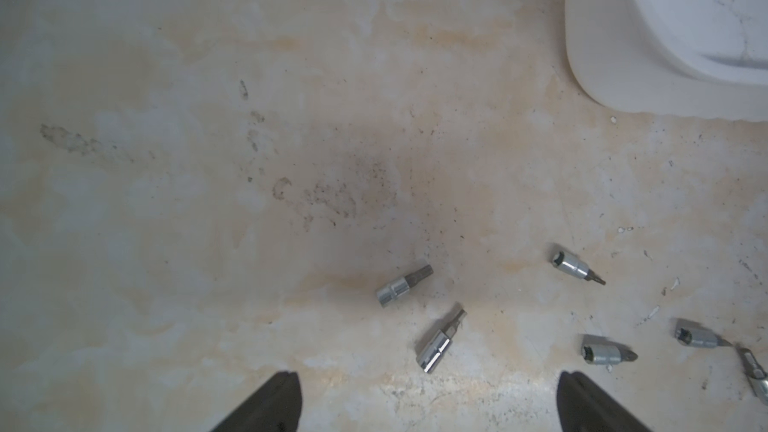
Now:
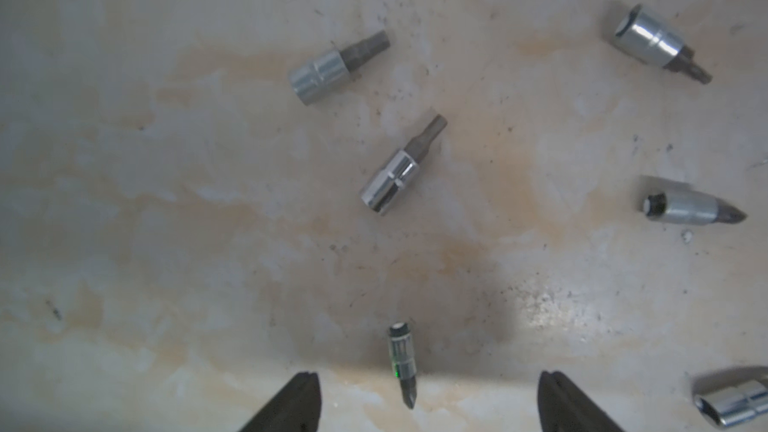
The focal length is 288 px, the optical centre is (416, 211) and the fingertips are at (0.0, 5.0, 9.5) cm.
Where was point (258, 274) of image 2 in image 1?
[341, 416]
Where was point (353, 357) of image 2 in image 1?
out of view
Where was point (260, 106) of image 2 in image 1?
[351, 306]
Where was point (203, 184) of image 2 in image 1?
[307, 356]
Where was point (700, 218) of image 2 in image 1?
[612, 361]
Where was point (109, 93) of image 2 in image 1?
[251, 301]
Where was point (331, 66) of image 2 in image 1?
[401, 287]
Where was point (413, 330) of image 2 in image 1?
out of view
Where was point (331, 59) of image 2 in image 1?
[401, 283]
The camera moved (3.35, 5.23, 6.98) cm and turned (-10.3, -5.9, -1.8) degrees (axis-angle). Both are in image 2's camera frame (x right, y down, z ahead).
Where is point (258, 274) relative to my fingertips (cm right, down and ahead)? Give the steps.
In image 1: (341, 416)
Lens distortion: small
Without the rotation = (341, 416) rotated by (10.3, 5.9, 1.8) degrees = (373, 341)
Disparity in x = 373 - 258 = 115 px
Pixels from centre = 373 - 416 = -43 px
Depth = (focal length * move right - pixels from centre * move ahead) / disparity = (288 * 3.35 - (-43) * 6.98) / 115 = (964.8 - (-300.14)) / 115 = 1264.94 / 115 = 11.0 cm
Right of the camera ~ -6.0 cm
Down from the camera ~ 2.2 cm
From the fingertips = (right, down, depth) - fingertips = (-6.0, 2.2, 11.0) - (0.0, 5.0, 9.5) = (-6.0, -2.8, 1.5) cm
Between the fingers? no
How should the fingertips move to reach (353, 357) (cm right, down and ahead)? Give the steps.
In image 1: out of view, so can't triangulate
Depth ~ 11.4 cm
Right of the camera ~ -2.5 cm
Down from the camera ~ 5.4 cm
From the fingertips = (right, down, depth) - fingertips = (-2.5, 5.4, 11.4) - (0.0, 5.0, 9.5) = (-2.5, 0.4, 1.9) cm
Between the fingers? no
